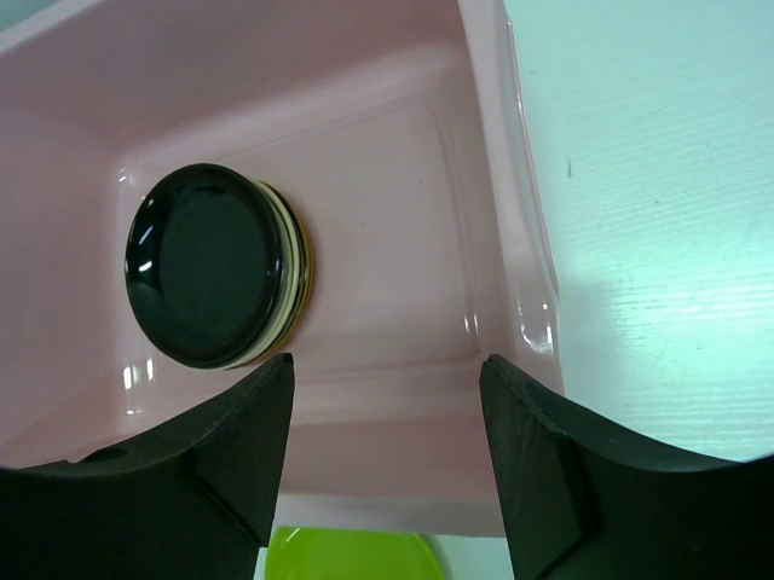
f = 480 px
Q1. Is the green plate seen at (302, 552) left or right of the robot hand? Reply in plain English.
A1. To grasp the green plate seen at (302, 552), the jaws have to slide left.

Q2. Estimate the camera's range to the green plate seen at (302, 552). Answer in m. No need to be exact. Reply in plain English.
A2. The distance from the camera to the green plate seen at (302, 552) is 0.36 metres.

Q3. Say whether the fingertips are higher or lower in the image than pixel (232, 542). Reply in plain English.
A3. The fingertips are higher in the image.

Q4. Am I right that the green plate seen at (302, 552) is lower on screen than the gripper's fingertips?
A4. Yes.

